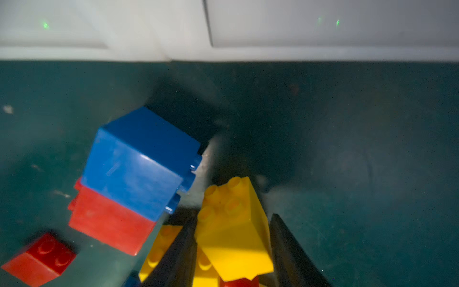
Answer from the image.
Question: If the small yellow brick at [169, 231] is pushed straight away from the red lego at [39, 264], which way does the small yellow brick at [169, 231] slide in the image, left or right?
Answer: Right.

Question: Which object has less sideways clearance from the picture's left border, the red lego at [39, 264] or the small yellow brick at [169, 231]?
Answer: The red lego.

